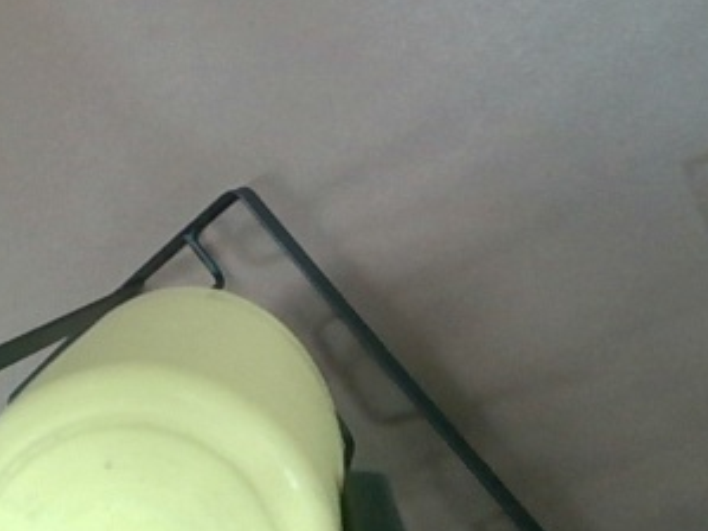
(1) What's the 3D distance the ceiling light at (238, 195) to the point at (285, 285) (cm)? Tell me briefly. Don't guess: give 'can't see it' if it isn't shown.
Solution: can't see it
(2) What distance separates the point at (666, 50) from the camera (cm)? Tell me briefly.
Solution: From the lens, the point at (666, 50) is about 29.6 centimetres away.
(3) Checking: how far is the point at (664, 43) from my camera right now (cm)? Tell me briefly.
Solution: The distance between the lens and the point at (664, 43) is 29.6 centimetres.
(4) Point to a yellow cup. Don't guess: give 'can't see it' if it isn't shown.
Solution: (133, 520)
